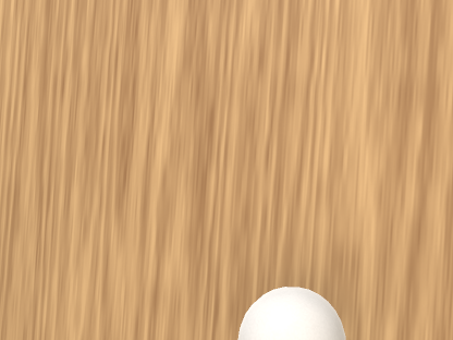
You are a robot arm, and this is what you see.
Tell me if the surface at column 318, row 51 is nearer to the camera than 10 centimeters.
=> Nope
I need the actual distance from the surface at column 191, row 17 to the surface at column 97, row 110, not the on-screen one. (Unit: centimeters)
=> They're about 6.2 centimeters apart.
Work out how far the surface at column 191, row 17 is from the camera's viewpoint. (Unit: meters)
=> 0.221 meters or so.
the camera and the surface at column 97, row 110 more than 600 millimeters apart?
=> Nope
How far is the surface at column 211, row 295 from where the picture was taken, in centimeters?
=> That's 21.8 centimeters.
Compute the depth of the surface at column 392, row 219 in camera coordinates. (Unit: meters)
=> Somewhere near 0.190 meters.
